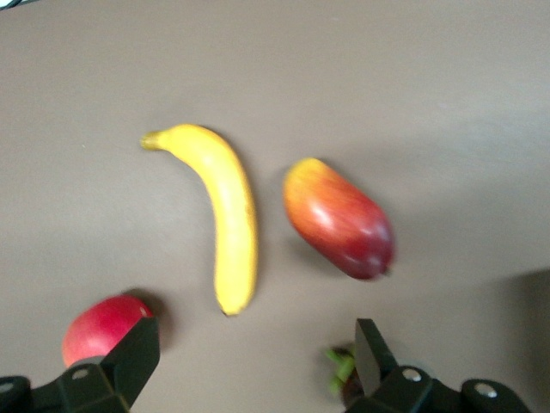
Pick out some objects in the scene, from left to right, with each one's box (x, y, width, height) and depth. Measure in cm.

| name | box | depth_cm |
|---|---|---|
| red apple | [62, 294, 90, 73] | 27.9 |
| yellow banana | [141, 125, 116, 191] | 29.1 |
| red apple | [284, 157, 110, 123] | 27.0 |

